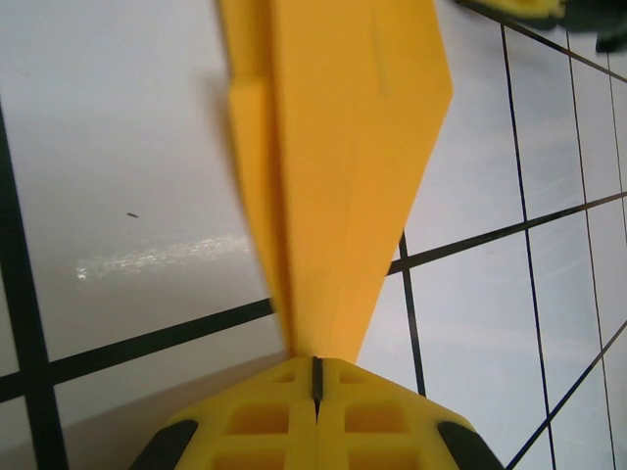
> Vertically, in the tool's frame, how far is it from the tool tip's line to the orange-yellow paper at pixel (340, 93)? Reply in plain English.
Offset is 6.0 centimeters up.
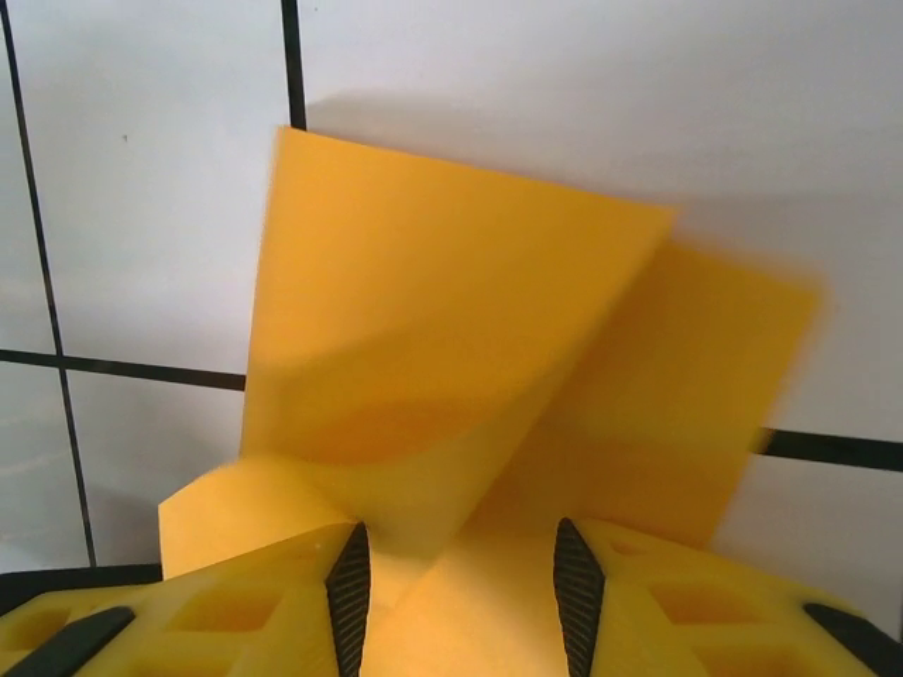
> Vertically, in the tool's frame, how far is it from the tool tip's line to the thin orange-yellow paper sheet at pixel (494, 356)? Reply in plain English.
Offset is 3.1 centimeters up.
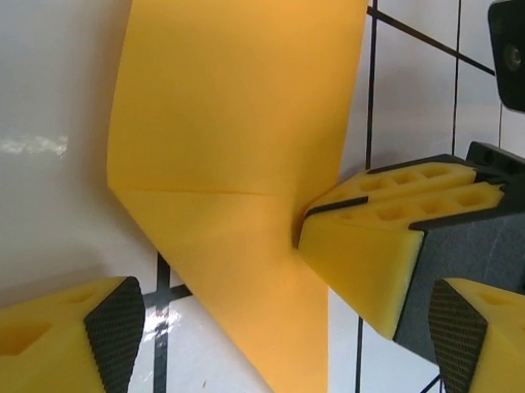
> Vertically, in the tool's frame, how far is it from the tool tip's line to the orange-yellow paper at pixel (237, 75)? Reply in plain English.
Offset is 3.9 centimeters up.
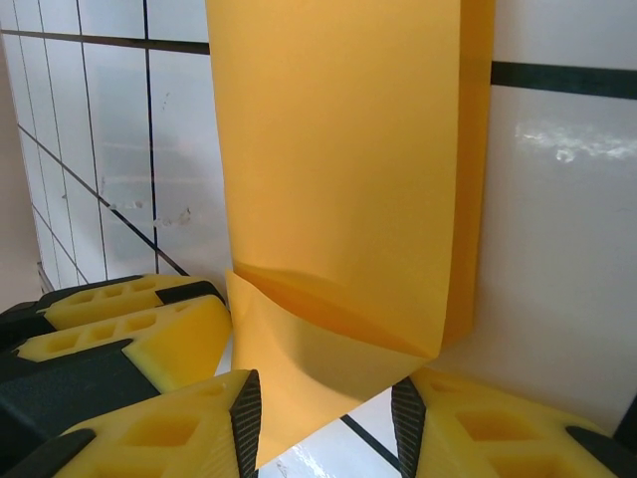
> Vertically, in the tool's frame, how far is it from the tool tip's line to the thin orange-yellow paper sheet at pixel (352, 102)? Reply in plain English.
Offset is 6.1 centimeters up.
